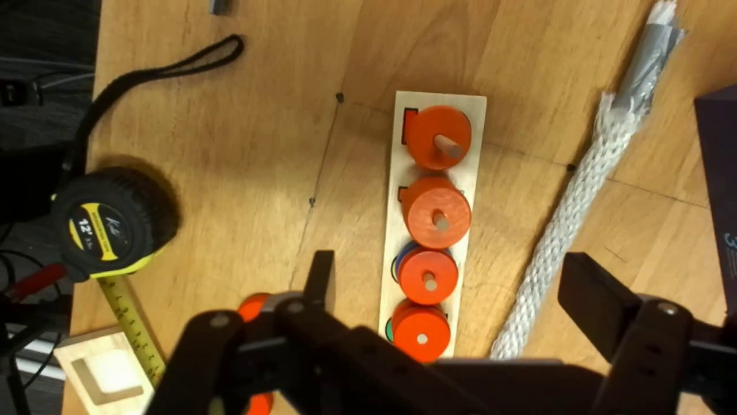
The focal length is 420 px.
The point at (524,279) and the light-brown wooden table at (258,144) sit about 19.5 cm from each other.
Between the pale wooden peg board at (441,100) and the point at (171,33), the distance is 16.1 cm.
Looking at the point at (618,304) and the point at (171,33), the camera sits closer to the point at (618,304).
